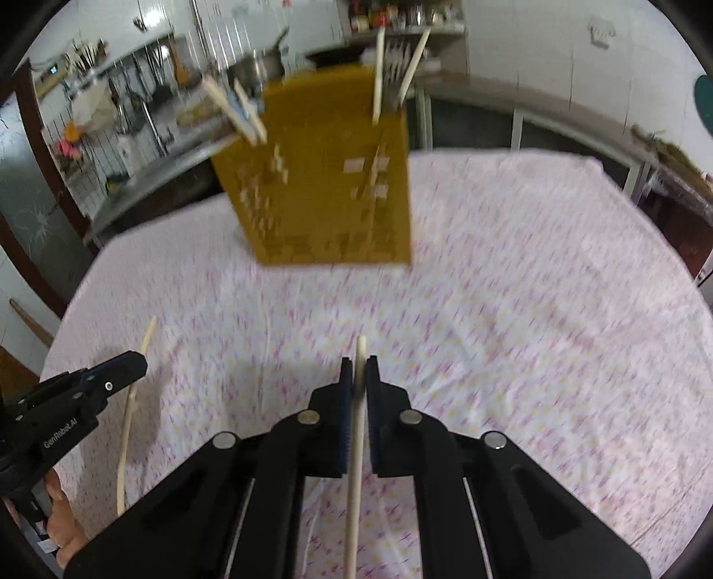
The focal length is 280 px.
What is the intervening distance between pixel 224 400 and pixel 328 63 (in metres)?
1.368

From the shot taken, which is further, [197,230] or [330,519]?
[197,230]

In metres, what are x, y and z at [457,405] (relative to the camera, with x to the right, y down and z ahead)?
(0.064, 0.071, 0.156)

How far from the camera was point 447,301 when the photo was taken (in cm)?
20.7

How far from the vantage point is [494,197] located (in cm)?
28.5

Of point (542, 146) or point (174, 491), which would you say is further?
point (542, 146)

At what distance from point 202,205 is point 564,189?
1.875 feet

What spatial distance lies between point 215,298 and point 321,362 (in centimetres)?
13.8

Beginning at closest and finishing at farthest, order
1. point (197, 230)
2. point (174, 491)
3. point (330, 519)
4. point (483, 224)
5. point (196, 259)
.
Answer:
point (174, 491)
point (330, 519)
point (483, 224)
point (196, 259)
point (197, 230)

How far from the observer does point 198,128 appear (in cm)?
101.6

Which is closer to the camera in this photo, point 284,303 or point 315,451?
point 315,451

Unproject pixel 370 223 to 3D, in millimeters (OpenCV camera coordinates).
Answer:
(10, -55, 215)

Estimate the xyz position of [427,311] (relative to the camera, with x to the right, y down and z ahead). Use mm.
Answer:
(53, 15, 205)

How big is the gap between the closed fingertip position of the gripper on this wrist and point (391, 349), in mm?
65

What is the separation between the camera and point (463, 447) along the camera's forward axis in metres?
0.063

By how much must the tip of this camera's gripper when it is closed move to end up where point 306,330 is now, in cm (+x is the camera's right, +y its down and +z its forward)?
(-4.1, -0.7, 8.2)

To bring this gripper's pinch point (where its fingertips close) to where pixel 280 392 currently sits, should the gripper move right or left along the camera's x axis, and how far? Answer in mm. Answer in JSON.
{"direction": "left", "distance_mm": 55}

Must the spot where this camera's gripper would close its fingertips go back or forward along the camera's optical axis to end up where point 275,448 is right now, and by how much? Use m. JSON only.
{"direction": "back", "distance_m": 0.072}

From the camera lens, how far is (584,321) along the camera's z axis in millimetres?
167

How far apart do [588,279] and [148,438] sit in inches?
16.64

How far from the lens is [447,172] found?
0.333m

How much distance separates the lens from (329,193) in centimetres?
19.7

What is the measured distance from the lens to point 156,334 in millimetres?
232

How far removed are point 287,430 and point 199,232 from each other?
1.202 ft

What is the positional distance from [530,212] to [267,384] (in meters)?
0.317

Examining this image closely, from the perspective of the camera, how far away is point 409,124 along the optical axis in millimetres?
1176

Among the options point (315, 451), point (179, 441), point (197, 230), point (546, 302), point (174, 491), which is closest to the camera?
point (174, 491)
